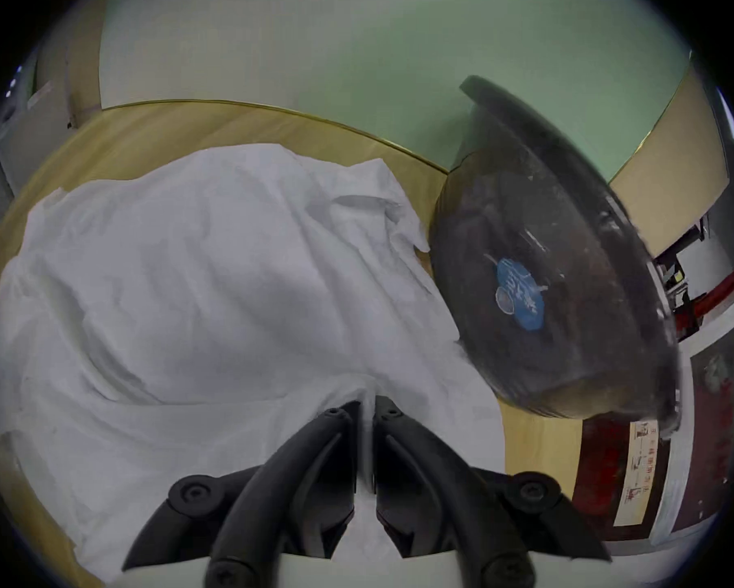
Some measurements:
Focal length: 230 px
Which of the spot at pixel column 318, row 145 or the spot at pixel column 310, row 283 is the shorter distance from the camera?
Answer:
spot at pixel column 310, row 283
Which of the spot at pixel column 165, row 300 or the spot at pixel column 200, row 194 is the shorter distance from the camera?
Answer:
spot at pixel column 165, row 300
Find the distance between the spot at pixel column 488, row 203 and the camera. I need it in cm.
Answer:
13.6
How much distance separates the camera from the spot at pixel column 492, row 198 in cm?
Answer:
13.1
Please report the distance between the lens and the spot at pixel column 190, row 201. I need it in cm.
Answer:
14.0
If I drew a straight line from the spot at pixel column 165, row 300 to the spot at pixel column 200, row 194, how long would it be in cm?
Answer:
9.2
